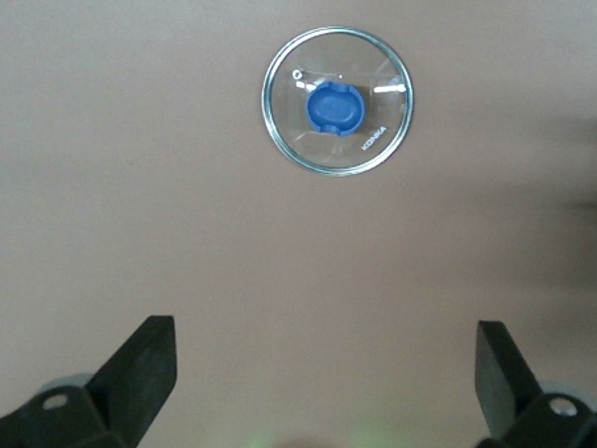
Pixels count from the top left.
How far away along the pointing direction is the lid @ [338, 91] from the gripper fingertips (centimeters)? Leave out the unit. 37.7
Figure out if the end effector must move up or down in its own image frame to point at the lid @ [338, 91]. up
